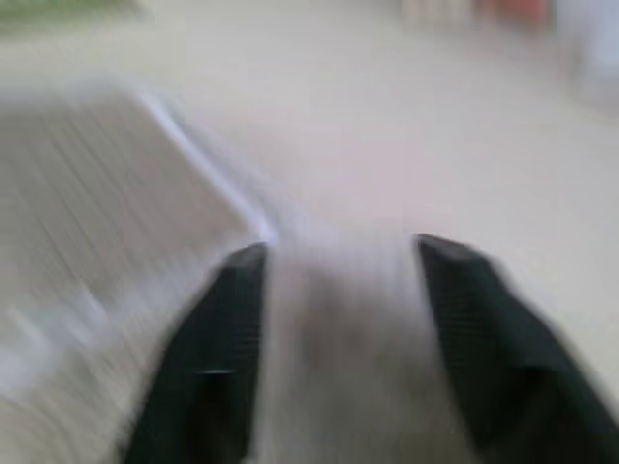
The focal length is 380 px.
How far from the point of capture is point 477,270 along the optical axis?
7.6 cm

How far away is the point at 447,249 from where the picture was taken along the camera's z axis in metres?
0.088

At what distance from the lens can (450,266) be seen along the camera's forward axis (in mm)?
82

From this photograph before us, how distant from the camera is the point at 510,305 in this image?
6.8 cm

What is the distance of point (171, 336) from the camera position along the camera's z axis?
0.224 feet
